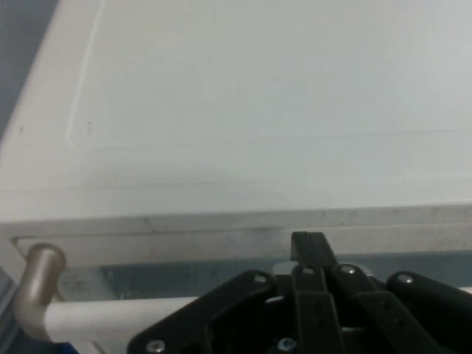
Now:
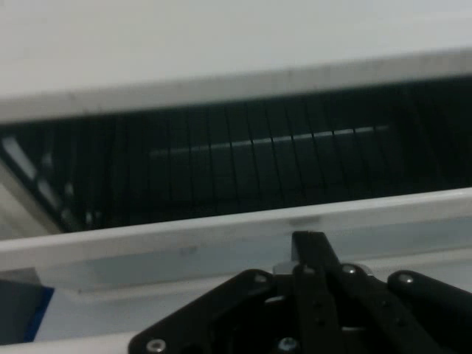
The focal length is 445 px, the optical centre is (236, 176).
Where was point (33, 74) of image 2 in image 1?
[116, 198]
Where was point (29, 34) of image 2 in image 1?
[113, 162]
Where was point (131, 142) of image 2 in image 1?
hidden
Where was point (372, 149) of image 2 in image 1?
hidden
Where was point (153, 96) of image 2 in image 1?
[210, 223]
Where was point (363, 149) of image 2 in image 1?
hidden
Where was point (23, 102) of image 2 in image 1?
[106, 222]
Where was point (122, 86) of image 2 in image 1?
[187, 215]
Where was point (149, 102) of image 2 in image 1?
[206, 227]
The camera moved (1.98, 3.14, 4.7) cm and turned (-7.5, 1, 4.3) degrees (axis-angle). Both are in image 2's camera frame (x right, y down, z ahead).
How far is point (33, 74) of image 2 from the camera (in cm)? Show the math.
Same point in image 1: (116, 198)
Lens distortion: small
With the camera's turn undone = (116, 198) rotated by (7.5, -1, -4.3) degrees = (107, 149)
Parallax in y = 149 - 74 = 75 px
Pixels from centre = 149 - 176 = -27 px
Depth = (focal length * move down - pixels from centre * move ahead) / parallax = (445 * 3.14 - (-27) * 4.7) / 75 = (1397.3 - (-126.9)) / 75 = 1524.2 / 75 = 20.3 cm
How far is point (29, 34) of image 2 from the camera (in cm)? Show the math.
Same point in image 1: (113, 162)
Lens distortion: small
With the camera's turn undone = (113, 162) rotated by (7.5, -1, -4.3) degrees = (100, 113)
Parallax in y = 113 - 34 = 79 px
Pixels from centre = 113 - 176 = -63 px
Depth = (focal length * move down - pixels from centre * move ahead) / parallax = (445 * 3.14 - (-63) * 4.7) / 79 = (1397.3 - (-296.1)) / 79 = 1693.4 / 79 = 21.4 cm
